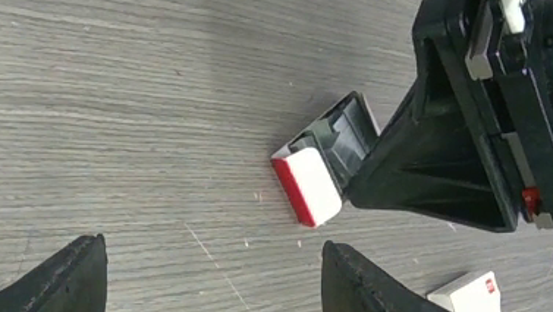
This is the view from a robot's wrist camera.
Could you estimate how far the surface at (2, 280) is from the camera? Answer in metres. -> 0.19 m
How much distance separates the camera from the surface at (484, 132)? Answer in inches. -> 9 in
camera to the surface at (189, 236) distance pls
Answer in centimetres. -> 25 cm
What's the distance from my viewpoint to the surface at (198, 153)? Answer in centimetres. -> 26 cm
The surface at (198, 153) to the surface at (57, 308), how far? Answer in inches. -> 6 in
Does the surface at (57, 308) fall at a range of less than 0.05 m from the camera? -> No
